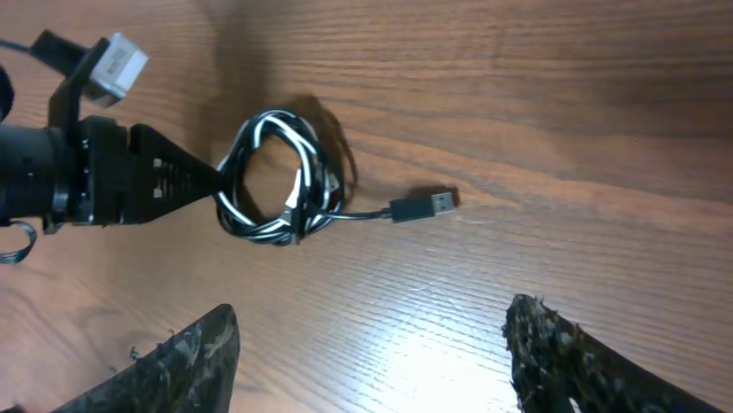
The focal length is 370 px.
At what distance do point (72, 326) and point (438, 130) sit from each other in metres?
0.508

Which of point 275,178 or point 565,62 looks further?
point 275,178

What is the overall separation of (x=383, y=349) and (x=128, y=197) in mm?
196

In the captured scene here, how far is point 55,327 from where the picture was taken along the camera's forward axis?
0.482m

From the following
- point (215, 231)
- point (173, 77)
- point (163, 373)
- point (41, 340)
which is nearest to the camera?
point (163, 373)

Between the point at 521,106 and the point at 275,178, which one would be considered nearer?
the point at 521,106

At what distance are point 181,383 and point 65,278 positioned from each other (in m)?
0.534

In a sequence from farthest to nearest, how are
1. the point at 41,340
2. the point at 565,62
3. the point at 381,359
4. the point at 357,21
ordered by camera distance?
the point at 41,340, the point at 357,21, the point at 381,359, the point at 565,62

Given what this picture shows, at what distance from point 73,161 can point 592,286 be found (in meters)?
0.314

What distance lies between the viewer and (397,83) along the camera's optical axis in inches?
10.29

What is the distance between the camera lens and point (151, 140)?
0.822ft

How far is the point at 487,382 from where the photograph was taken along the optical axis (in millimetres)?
224

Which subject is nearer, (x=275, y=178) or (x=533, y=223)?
(x=533, y=223)

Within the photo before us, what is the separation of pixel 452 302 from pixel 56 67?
1.008 ft

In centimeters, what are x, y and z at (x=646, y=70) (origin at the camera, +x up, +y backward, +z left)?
(7.0, -19.3, -14.9)

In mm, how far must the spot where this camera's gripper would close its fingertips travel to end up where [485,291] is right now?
153

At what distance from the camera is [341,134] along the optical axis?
28.1 centimetres

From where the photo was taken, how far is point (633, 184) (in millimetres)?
193

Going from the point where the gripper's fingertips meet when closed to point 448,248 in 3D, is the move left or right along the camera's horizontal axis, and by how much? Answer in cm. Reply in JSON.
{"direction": "right", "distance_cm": 5.5}

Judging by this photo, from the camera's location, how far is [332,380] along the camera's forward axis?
10.86 inches

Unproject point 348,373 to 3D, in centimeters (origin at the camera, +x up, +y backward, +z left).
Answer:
(-12.3, -27.0, 1.0)

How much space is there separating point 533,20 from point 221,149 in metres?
0.270

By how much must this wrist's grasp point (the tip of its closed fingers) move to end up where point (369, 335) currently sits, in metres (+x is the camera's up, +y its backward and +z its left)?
(-0.058, -0.169, -0.005)

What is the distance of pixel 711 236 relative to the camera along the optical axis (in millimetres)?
178

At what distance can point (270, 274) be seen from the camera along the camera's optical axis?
309 mm

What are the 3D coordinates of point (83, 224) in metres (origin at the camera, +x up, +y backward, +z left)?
(-0.013, -0.237, 0.180)

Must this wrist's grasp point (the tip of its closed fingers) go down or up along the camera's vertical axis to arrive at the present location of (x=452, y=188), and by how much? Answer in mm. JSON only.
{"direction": "up", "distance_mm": 45}
